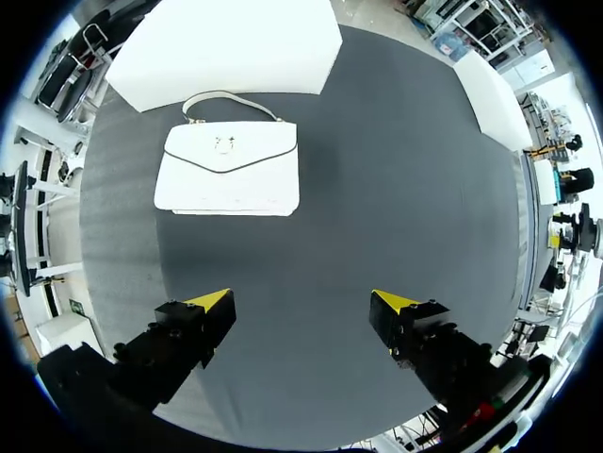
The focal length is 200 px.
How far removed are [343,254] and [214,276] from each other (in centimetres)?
21.5

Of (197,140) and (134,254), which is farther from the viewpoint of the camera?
(134,254)

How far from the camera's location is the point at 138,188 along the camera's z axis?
0.882ft

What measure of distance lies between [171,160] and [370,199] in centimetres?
32.5

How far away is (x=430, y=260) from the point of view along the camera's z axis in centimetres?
35.6

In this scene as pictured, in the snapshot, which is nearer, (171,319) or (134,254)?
(171,319)

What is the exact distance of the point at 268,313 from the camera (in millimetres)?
303

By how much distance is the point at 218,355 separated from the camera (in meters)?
0.287

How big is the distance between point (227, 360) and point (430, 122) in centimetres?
68.4

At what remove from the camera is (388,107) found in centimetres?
35.0

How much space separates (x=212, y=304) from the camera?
84mm

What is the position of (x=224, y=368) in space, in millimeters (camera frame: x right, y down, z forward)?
(-146, 273, 287)

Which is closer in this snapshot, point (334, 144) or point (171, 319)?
point (171, 319)

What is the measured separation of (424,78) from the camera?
38.0 centimetres

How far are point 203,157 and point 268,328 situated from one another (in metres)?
0.284

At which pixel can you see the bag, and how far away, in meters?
(229, 175), 0.235 meters

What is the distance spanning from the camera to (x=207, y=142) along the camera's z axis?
9.12 inches

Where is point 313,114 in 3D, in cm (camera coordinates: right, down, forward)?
(2.2, -19.9, 32.1)
